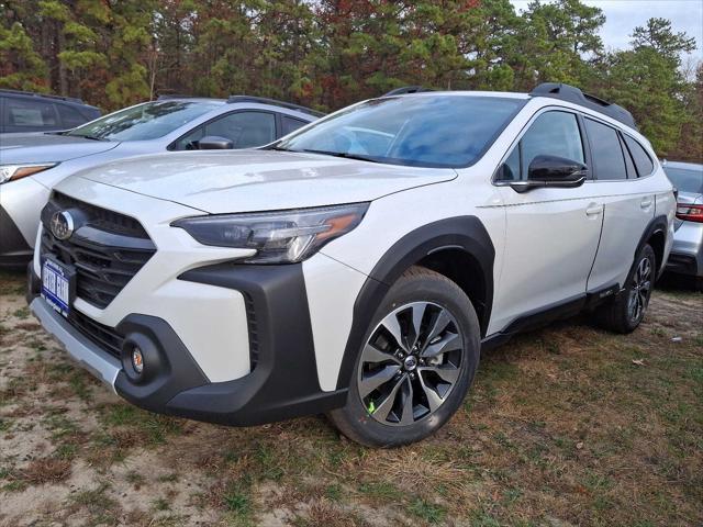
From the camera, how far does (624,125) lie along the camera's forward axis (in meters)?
4.23

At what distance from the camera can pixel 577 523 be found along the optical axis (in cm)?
217

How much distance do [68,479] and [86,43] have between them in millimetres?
20251

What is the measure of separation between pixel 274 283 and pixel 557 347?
2.76 metres

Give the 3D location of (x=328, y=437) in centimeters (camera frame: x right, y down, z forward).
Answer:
(-10, 76, 259)

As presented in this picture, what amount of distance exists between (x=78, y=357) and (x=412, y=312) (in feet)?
4.32

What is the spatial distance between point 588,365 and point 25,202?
387 cm

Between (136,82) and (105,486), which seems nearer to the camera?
(105,486)

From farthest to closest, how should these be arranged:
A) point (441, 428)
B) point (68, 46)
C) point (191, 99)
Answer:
point (68, 46) > point (191, 99) > point (441, 428)

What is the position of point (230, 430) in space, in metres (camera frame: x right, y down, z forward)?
(-0.54, 0.74, 2.61)

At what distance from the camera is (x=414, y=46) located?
2034 cm

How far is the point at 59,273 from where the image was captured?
2.43 m

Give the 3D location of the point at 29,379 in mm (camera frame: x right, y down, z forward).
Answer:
(-1618, 581, 2957)

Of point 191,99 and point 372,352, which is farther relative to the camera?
point 191,99

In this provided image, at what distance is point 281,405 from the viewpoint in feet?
6.61

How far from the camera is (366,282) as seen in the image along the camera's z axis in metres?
2.12

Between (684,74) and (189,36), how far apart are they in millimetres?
33855

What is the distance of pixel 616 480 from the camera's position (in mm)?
2451

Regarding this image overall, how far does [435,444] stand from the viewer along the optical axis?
8.61 feet

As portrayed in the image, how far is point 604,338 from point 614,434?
64.7 inches

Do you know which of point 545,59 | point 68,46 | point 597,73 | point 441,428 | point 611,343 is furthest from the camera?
point 597,73

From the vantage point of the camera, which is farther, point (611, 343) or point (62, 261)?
point (611, 343)

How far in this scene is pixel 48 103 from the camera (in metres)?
7.83
